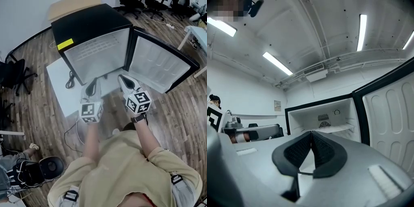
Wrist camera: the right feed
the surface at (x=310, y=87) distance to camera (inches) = 124.6
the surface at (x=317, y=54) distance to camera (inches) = 80.8
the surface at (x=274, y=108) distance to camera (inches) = 113.4
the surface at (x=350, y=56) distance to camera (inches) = 77.0
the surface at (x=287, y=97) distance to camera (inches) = 147.0
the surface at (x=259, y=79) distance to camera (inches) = 92.0
